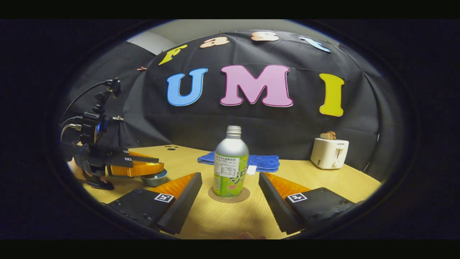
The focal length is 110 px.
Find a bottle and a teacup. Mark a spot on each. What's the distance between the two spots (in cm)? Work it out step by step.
Bottle: at (231, 169), depth ≈ 20.8 cm
Teacup: at (154, 178), depth ≈ 20.5 cm
Offset in the image plane ≈ 18.8 cm
Depth offset = 20.8 − 20.5 = 0.3 cm
Total distance = √(offset in the image plane² + depth offset²) = √(18.8² + 0.3²) = 18.8 cm
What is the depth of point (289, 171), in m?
0.38
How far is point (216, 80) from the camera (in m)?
0.59
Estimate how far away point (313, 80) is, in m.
0.41
